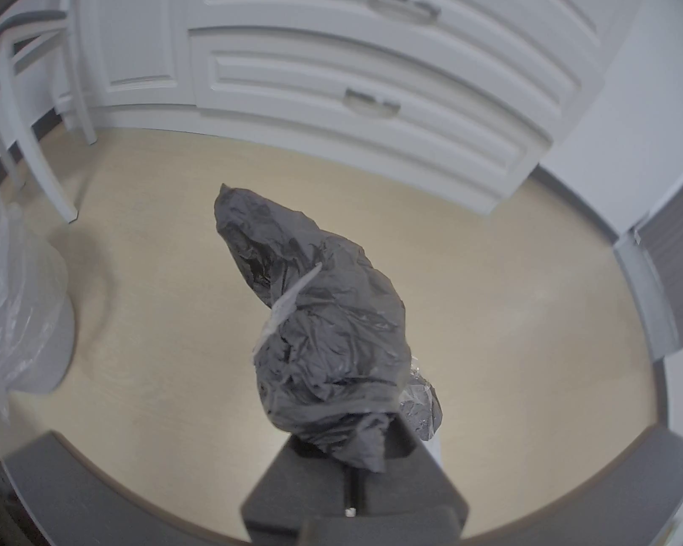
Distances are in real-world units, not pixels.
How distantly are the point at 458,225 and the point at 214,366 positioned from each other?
540 mm

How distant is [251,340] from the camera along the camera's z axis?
0.849ft

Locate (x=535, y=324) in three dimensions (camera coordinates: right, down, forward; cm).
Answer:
(43.0, 12.1, 38.1)

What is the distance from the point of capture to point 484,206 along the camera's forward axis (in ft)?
1.637

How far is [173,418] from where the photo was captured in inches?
7.42

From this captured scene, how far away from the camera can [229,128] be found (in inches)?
16.91

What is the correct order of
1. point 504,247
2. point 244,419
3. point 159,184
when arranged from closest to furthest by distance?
point 244,419, point 159,184, point 504,247

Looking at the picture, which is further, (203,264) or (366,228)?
(366,228)

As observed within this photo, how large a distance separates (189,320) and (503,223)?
76.3 centimetres

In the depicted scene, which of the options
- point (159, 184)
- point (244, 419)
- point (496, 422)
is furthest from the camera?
point (159, 184)

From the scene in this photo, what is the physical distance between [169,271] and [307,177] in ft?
1.035

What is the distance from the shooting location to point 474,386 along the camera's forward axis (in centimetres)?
28.9

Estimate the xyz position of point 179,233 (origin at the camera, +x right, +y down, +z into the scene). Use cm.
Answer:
(-26.3, -6.1, 30.4)

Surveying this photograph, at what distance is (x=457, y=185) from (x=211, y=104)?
24.03 inches

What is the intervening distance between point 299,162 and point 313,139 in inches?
2.43

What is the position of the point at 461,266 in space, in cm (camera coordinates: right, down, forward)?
(24.1, -1.2, 40.7)

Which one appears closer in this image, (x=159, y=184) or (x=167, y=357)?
(x=167, y=357)

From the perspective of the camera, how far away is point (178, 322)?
9.60 inches

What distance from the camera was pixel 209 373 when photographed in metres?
0.227

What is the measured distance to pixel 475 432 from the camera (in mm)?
252

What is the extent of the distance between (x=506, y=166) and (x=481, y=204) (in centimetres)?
12.9

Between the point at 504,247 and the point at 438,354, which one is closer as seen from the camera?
the point at 438,354

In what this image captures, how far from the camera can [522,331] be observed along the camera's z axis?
36.4 cm
